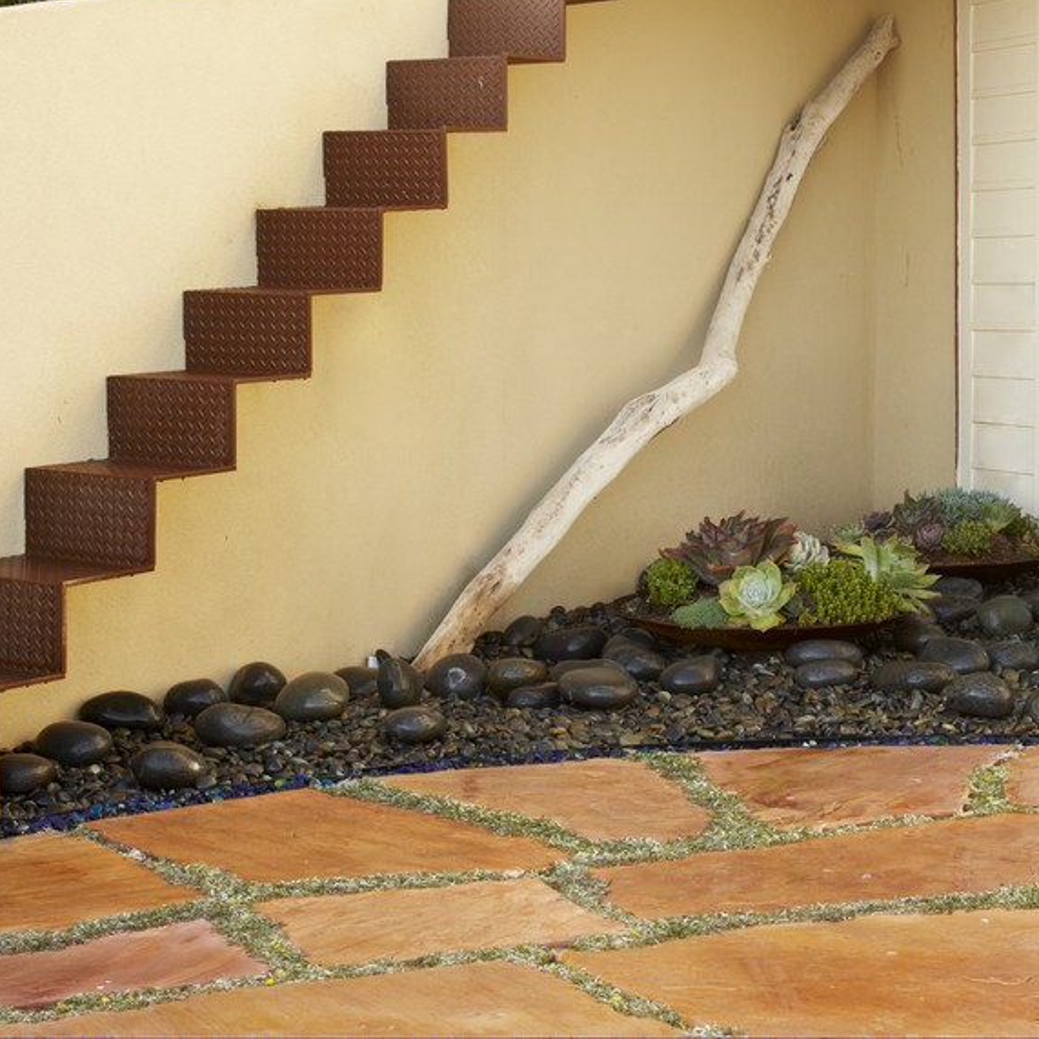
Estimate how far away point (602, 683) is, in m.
4.74
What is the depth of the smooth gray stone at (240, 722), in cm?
443.0
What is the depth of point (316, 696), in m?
4.68
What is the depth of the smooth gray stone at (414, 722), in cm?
443.4
